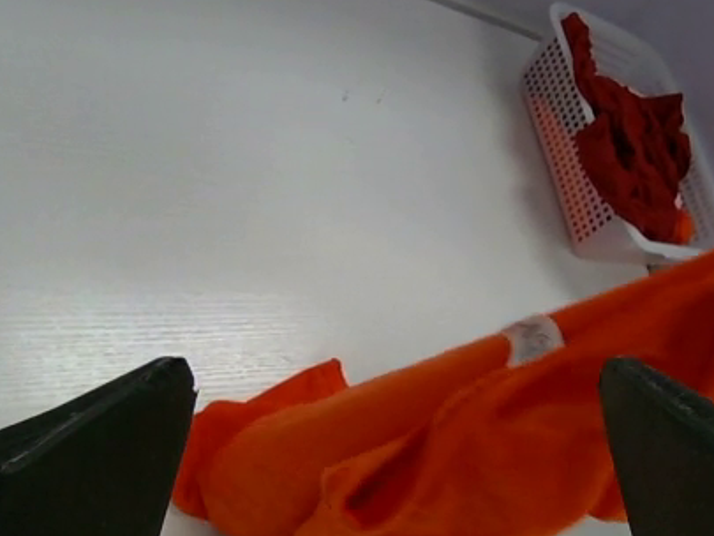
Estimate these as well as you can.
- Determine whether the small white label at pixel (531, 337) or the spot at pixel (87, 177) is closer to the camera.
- the small white label at pixel (531, 337)
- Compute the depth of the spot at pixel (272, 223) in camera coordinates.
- 60.8 cm
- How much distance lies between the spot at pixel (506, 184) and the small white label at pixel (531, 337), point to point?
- 60.1 cm
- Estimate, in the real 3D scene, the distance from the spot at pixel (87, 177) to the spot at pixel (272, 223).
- 15.0 cm
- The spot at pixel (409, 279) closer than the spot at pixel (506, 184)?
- yes
